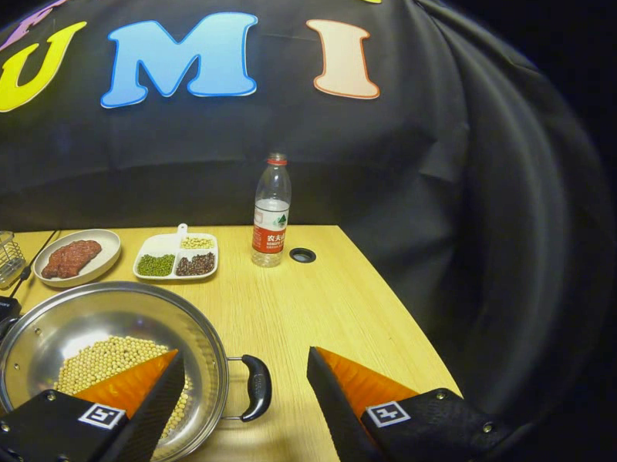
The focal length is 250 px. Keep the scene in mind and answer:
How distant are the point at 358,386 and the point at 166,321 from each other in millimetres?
234

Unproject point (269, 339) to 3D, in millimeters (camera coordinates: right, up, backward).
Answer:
(-45, -161, -292)

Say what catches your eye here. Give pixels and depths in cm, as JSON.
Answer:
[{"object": "pot", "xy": [112, 356], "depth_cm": 18.5}, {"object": "wooden table", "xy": [335, 308], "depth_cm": 37.1}]

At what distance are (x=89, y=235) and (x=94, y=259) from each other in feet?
0.309

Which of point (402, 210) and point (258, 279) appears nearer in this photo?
point (258, 279)

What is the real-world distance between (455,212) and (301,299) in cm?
55.4

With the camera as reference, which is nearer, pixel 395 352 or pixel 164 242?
pixel 395 352

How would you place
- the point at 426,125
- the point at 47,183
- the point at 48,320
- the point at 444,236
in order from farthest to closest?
the point at 444,236 > the point at 426,125 > the point at 47,183 > the point at 48,320

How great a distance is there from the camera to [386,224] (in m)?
0.673

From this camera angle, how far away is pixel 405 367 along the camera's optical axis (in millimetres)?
271

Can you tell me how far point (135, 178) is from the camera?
445 millimetres

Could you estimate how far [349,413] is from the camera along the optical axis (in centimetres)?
7.5

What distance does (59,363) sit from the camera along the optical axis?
5.32 inches

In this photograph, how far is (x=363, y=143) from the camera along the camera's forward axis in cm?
56.4

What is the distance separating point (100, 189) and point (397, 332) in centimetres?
68.8

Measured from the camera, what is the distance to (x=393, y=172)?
61.6 cm

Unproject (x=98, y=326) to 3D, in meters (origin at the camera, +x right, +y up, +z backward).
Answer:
(-0.259, -0.136, -0.207)

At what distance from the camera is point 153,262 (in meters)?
0.385
